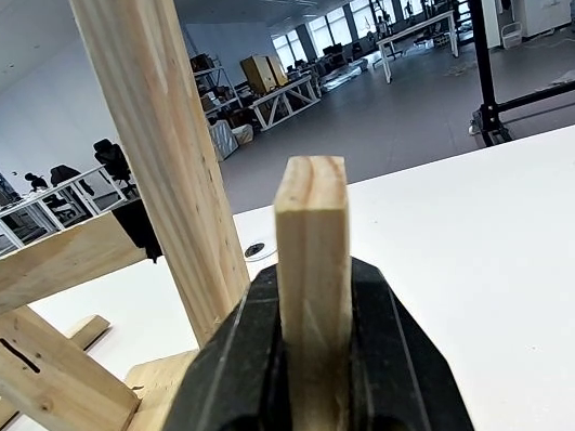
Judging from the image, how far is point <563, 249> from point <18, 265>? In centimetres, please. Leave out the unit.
30.2
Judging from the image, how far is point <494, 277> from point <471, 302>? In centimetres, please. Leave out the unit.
2.7
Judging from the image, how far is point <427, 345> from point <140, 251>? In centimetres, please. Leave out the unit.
12.6
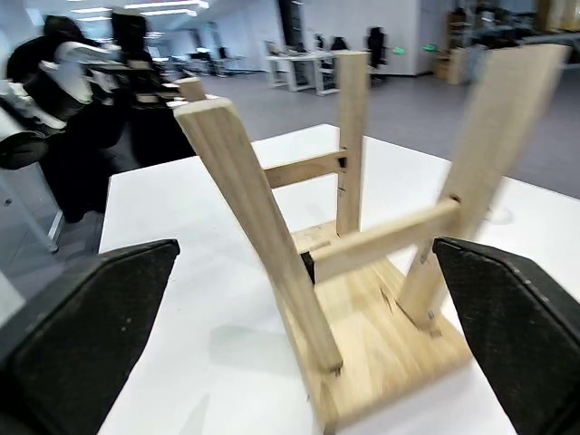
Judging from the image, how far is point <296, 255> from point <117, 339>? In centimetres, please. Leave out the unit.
9.6
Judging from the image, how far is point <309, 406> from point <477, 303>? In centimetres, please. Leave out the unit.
19.6
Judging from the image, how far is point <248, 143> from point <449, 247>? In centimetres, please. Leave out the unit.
8.7
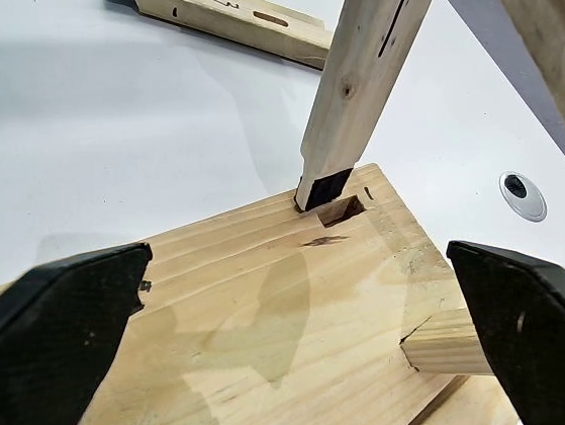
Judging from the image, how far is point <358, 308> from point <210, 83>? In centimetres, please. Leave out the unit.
20.0
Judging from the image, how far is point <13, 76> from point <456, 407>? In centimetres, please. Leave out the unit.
32.4
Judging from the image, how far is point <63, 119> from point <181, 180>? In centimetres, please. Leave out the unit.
7.8
